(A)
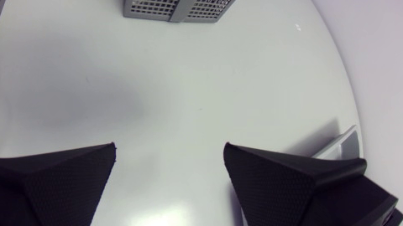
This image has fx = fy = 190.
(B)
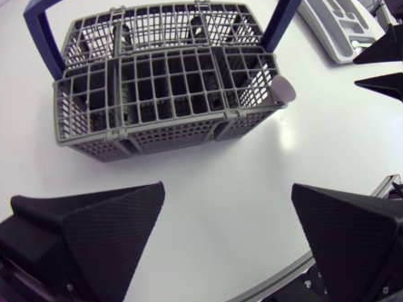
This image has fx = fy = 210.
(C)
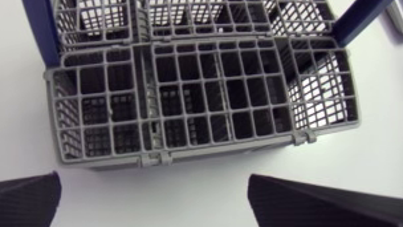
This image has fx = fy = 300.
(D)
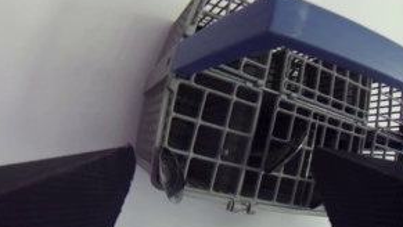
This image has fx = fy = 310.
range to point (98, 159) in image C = 16.4 cm
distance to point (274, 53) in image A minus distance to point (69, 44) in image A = 15.2 cm
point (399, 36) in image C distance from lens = 41.3 cm
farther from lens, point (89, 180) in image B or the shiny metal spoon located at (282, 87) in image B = Point (89, 180) in image B
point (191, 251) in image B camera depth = 25.5 cm
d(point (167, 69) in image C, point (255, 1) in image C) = 8.5 cm
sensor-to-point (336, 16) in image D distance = 9.8 cm
